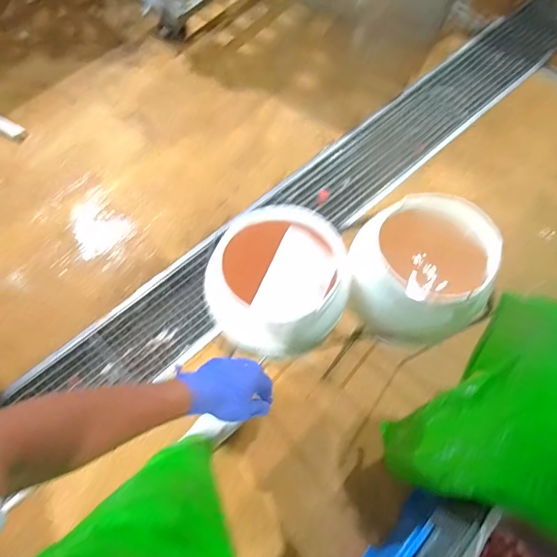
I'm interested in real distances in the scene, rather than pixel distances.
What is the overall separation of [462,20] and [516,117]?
442mm

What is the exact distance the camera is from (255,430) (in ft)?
3.866

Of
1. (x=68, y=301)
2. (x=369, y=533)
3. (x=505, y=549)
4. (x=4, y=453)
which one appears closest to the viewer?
(x=4, y=453)

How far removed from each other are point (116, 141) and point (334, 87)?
31.26 inches

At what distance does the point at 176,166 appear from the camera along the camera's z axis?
1.472 metres

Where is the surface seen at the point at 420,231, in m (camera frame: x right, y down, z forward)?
(0.240, -0.080, 0.732)

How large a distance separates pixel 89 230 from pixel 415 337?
107.4 cm

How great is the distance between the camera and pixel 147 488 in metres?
0.606

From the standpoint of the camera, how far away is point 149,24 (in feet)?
5.243

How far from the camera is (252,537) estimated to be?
107.8cm

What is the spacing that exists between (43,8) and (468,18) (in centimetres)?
162.7

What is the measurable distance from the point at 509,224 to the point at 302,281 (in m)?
0.950

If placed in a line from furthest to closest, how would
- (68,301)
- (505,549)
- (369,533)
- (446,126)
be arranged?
(446,126) → (68,301) → (369,533) → (505,549)

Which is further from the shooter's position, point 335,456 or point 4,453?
point 335,456

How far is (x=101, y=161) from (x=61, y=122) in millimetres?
229

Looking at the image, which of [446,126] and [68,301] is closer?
[68,301]

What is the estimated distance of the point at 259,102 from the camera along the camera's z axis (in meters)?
1.542

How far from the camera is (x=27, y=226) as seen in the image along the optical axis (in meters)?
1.371

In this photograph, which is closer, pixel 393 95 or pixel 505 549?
pixel 505 549

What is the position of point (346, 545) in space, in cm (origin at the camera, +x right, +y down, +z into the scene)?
(17.0, 67.1, 108.3)

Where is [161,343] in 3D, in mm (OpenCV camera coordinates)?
(-347, 193, 1282)

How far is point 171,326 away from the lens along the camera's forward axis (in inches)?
51.10

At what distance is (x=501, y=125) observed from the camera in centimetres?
149.2
